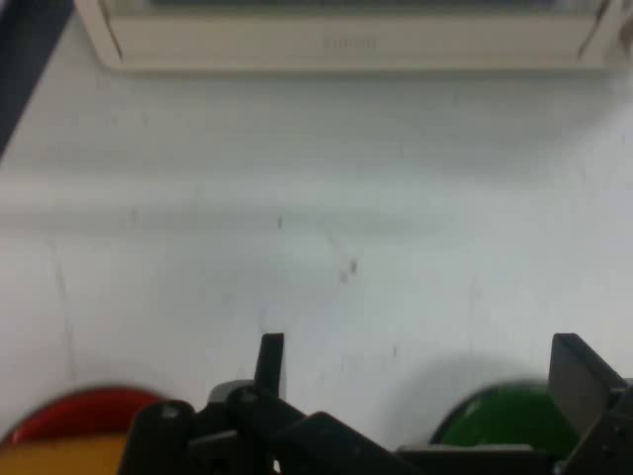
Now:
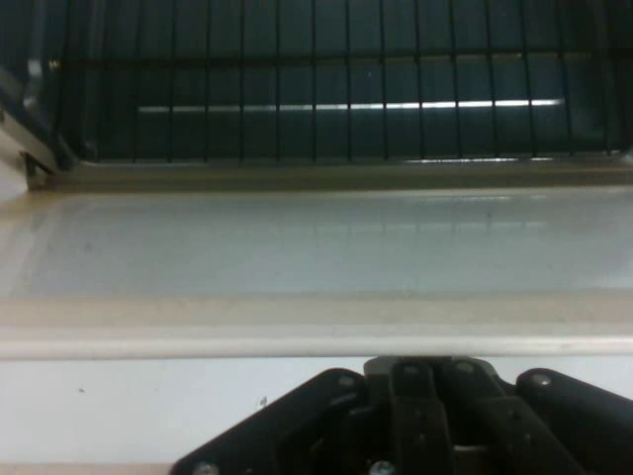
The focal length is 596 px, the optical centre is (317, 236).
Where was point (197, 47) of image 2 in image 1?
out of view
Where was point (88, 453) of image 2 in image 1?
[139, 253]
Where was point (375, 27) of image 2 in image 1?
out of view
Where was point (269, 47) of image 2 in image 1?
out of view
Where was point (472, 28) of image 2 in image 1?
out of view
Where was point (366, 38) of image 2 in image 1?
out of view
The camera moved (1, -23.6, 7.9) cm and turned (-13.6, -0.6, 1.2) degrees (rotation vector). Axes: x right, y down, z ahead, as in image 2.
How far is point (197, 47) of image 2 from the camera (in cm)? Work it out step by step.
Same point in image 1: out of view, so can't triangulate
Depth by eye ≈ 42.1 cm
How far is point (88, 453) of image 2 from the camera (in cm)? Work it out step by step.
Same point in image 1: (139, 253)
Lens distortion: small
With the camera's turn undone = (139, 253) rotated by (13.6, 0.6, -1.2) degrees = (141, 114)
Shift in y = 114 − 453 = -339 px
Pixels from centre = 114 − 236 = -122 px
Depth = (focal length × move down − pixels from centre × move ahead) ÷ shift = (596 × (-23.6) − (-122) × 7.9) ÷ (-339) = (-14065.6 − (-963.8)) ÷ (-339) = -13101.8 ÷ (-339) = 38.6 cm
